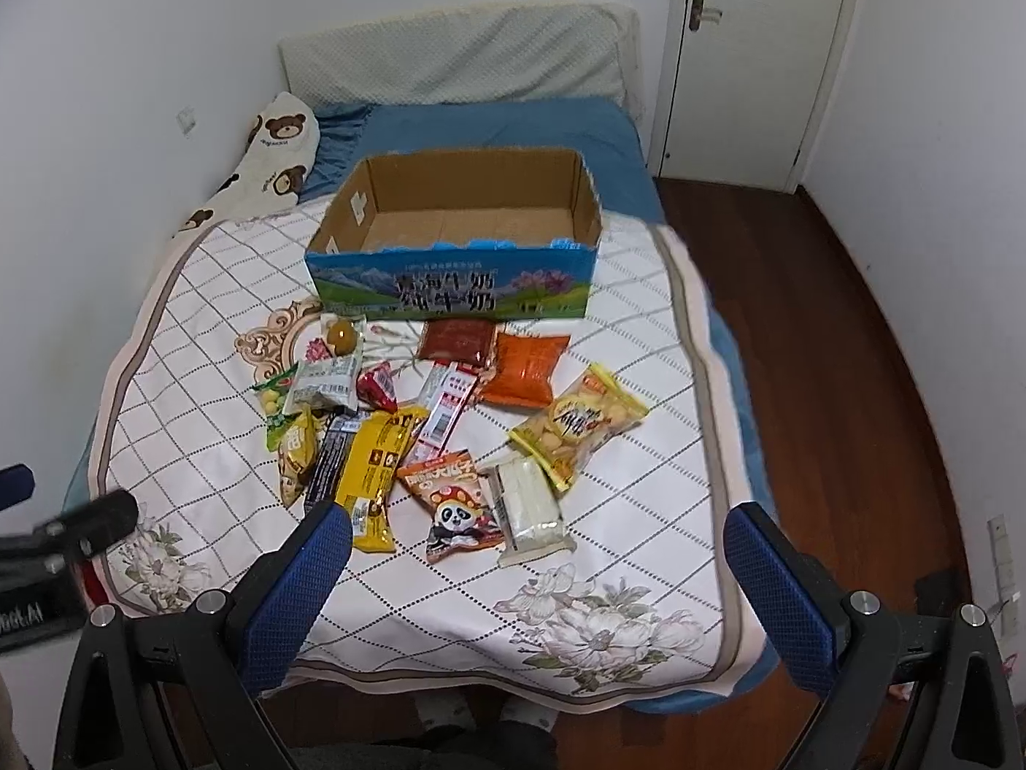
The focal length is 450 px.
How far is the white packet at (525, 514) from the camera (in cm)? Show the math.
Physical size ≈ 10.0 cm
Opposite edges: (510, 455), (538, 559)
Size in the image = √((538 - 510)² + (559 - 455)²) = 108 px
Depth = focal length × physical size / size in the image = 450 × 10.0 / 108 = 41.7 cm
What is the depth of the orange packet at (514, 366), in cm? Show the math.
Physical size ≈ 6.6 cm
Opposite edges: (492, 360), (552, 377)
Size in the image = √((552 - 492)² + (377 - 360)²) = 62 px
Depth = focal length × physical size / size in the image = 450 × 6.6 / 62 = 47.9 cm
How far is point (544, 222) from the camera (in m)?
0.656
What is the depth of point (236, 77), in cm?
114.5
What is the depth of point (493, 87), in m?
1.604
